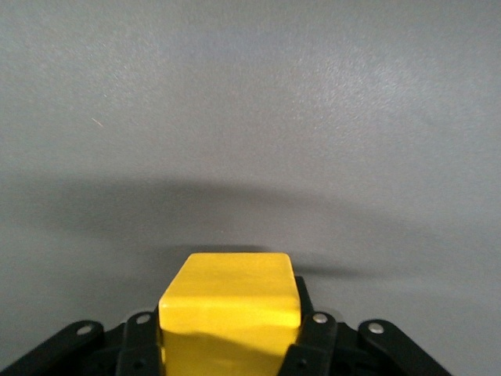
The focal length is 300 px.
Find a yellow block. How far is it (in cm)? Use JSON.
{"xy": [230, 305], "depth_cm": 10.5}
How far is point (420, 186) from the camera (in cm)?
17.7
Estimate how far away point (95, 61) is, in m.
0.17
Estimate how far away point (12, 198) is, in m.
0.18
